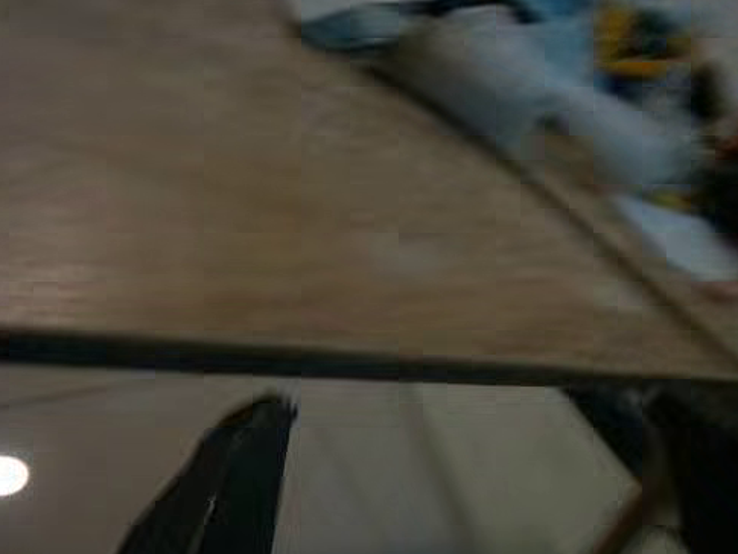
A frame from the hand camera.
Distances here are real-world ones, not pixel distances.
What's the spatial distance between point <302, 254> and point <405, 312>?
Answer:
About 35 mm.
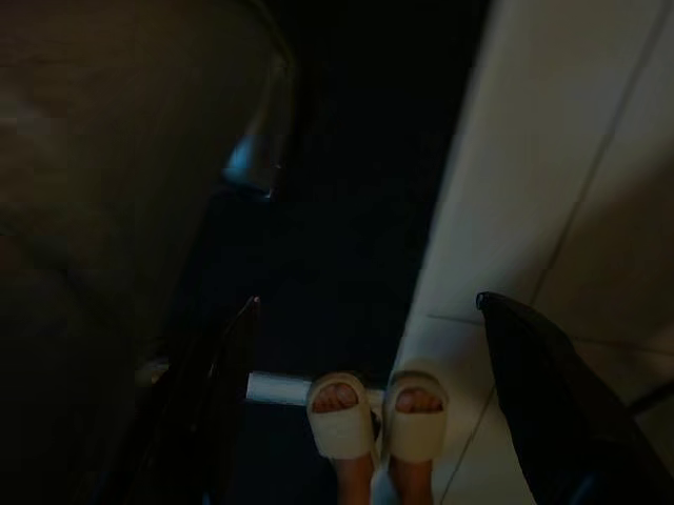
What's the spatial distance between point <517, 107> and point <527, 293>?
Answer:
About 308 mm.
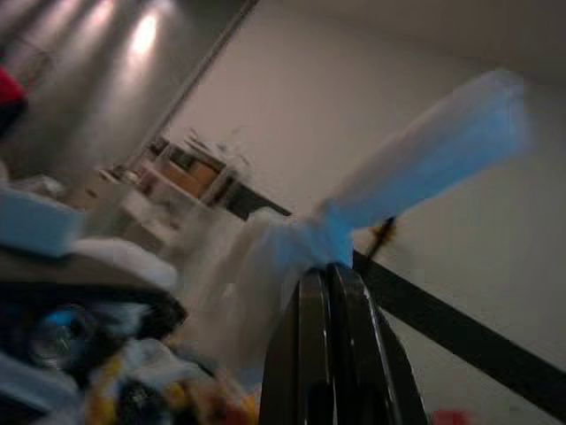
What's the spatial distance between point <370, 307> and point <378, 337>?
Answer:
About 9 mm.
